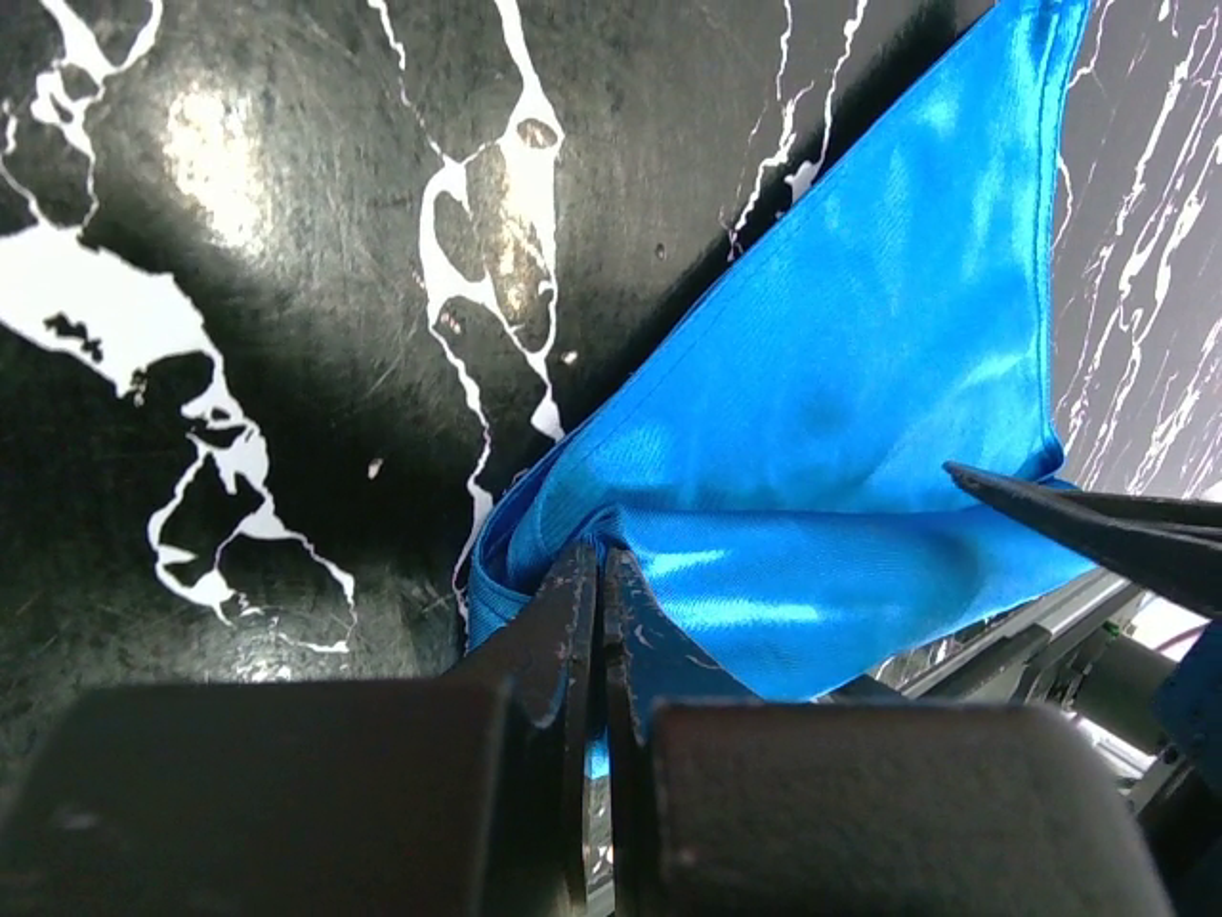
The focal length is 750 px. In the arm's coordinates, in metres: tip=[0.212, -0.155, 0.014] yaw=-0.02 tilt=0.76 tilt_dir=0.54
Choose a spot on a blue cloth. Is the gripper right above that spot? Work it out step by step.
Blue cloth: pixel (867, 352)
Going straight down, the gripper lands at: (604, 562)
Gap right in the image ~ 0.091 m
Gap up in the image ~ 0.024 m
Image right, in the arm's axes = (cos(yaw), sin(yaw)) = (cos(-0.02), sin(-0.02)) = (1.000, -0.020)
Image up, in the arm's axes = (-sin(yaw), cos(yaw)) = (0.020, 1.000)
Move = gap right * image right + gap up * image up = 0.091 * (1.000, -0.020) + 0.024 * (0.020, 1.000) = (0.091, 0.022) m
New position = tip + move = (0.212, -0.155) + (0.091, 0.022) = (0.303, -0.133) m
Length of the move = sqrt(0.091**2 + 0.022**2) = 0.094 m
Lined up (within 0.02 m)? 0.094 >= 0.02, so no
